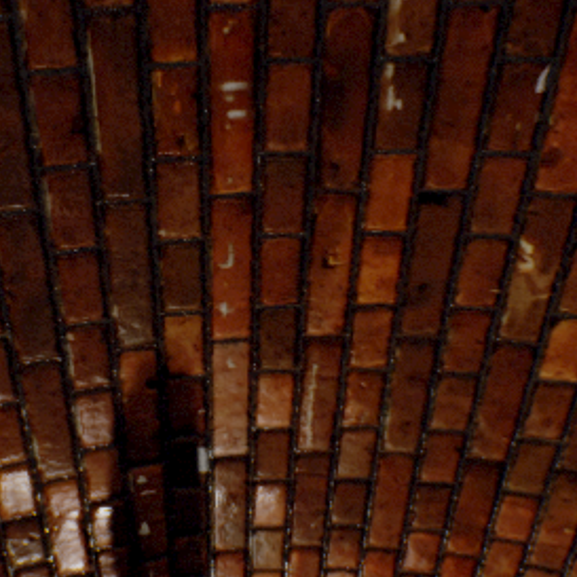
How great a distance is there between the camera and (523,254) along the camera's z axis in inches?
50.7

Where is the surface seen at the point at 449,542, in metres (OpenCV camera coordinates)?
(0.37, 0.60, 1.71)

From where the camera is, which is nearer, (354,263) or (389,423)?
(354,263)

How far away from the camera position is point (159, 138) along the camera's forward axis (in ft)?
3.58

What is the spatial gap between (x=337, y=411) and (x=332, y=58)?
2.44ft

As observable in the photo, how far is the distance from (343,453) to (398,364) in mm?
266

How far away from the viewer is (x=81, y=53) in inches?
38.8

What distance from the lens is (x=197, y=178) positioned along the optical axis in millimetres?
1144

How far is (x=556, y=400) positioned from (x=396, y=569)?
626mm

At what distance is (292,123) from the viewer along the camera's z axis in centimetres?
113

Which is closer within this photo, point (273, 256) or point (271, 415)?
point (273, 256)

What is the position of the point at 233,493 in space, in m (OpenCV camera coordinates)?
(-0.14, 0.47, 1.57)

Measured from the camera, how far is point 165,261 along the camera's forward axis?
1215 millimetres

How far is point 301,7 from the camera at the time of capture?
40.6 inches

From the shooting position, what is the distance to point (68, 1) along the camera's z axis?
0.94 m

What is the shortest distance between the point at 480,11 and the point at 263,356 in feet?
2.40

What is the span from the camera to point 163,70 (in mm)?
1035

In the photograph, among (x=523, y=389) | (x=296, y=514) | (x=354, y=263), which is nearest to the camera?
(x=354, y=263)

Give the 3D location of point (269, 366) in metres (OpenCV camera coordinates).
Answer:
(-0.05, 0.16, 1.39)

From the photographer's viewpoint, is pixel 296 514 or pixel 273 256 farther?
pixel 296 514

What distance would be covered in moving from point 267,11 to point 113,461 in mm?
959

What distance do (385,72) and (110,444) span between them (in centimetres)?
91

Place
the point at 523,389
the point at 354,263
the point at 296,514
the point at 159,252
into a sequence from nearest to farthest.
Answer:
the point at 159,252 < the point at 354,263 < the point at 523,389 < the point at 296,514
